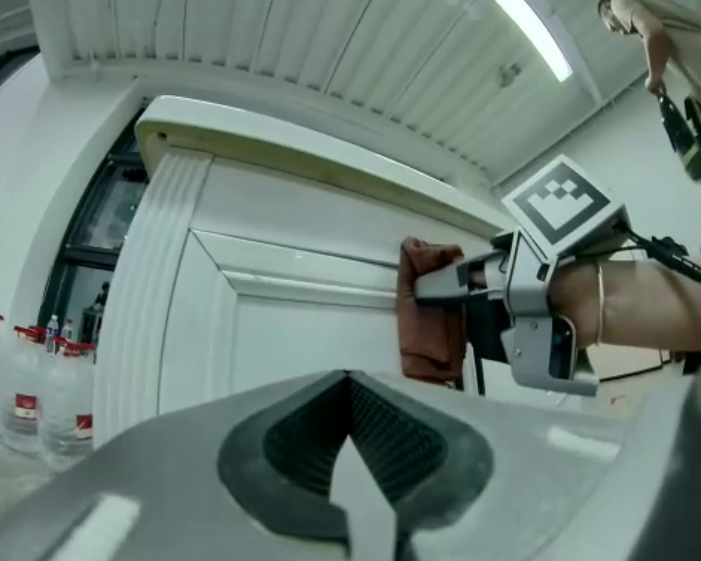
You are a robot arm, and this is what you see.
In three-dimensional space, how far apart are the spot at (259, 209) and the spot at (491, 322)? Use inches.
=> Around 9.6 inches.
What's the additional depth of the spot at (481, 182) compared with the spot at (259, 209)? Use inches.
=> Around 97.5 inches.
Which is the far one, the spot at (491, 322) or the spot at (378, 57)?
=> The spot at (378, 57).
i need the depth for the spot at (289, 222)
Use inches.
=> Around 8.4 inches.
Looking at this photo, what's the depth of the spot at (469, 73)? Use inches.
=> Around 59.6 inches.
